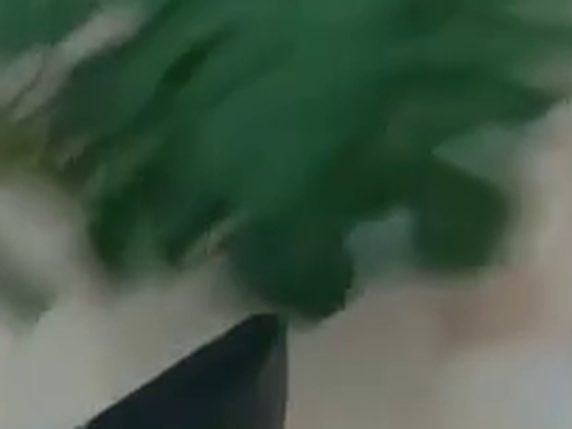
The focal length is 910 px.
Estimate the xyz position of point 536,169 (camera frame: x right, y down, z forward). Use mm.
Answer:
(76, -14, 270)

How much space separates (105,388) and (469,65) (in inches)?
6.28

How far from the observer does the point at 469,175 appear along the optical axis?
0.159m

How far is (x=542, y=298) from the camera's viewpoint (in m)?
0.253

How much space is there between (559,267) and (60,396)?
0.488 ft

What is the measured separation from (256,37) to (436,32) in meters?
0.033

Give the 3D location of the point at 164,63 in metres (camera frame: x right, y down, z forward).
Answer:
(-0.019, -0.025, 0.152)

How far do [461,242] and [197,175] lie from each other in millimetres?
49

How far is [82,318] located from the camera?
0.283 meters

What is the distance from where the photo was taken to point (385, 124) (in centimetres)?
15.5

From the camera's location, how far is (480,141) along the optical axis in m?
0.158

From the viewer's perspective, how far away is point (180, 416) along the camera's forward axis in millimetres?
79

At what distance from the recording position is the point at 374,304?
0.263m

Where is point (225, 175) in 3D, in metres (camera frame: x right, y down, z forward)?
(-0.009, -0.006, 0.149)

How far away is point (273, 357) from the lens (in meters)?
0.095

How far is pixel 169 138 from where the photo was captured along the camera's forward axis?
0.153m
